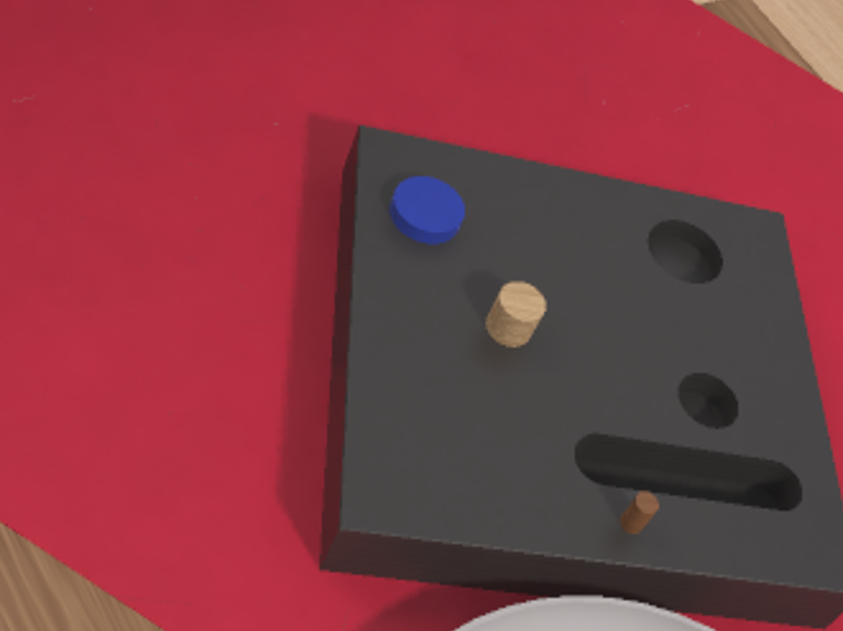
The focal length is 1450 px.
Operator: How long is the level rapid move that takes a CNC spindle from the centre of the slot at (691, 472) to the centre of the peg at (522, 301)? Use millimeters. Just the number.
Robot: 85
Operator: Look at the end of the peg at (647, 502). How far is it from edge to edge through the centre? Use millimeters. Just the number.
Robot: 8
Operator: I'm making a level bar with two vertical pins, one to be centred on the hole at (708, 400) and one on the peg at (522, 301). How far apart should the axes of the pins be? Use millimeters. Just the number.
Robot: 81
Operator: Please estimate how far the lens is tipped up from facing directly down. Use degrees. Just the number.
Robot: 40
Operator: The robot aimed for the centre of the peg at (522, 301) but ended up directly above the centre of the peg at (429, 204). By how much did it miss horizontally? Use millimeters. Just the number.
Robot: 57
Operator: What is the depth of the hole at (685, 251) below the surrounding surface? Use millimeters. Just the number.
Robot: 11
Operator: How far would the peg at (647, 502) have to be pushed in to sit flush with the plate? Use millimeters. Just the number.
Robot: 14
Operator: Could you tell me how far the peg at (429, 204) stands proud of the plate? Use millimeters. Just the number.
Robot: 7
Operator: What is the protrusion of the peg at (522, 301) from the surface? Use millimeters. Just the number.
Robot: 16
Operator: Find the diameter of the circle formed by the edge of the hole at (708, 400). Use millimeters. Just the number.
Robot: 25
